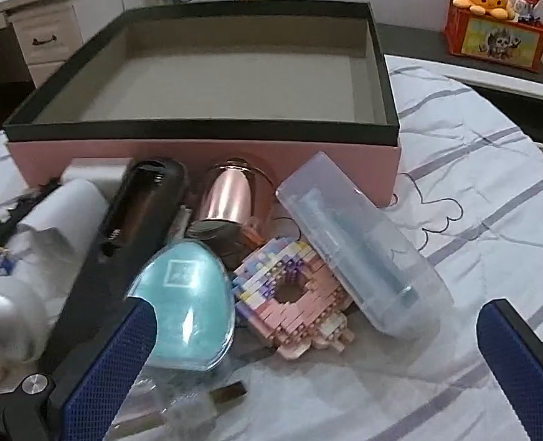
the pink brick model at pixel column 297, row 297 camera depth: 7 inches.
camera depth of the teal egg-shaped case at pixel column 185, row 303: 7 inches.
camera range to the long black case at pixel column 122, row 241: 7 inches.
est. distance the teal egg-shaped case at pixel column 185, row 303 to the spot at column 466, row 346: 5 inches.
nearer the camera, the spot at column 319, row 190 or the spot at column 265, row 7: The spot at column 319, row 190.
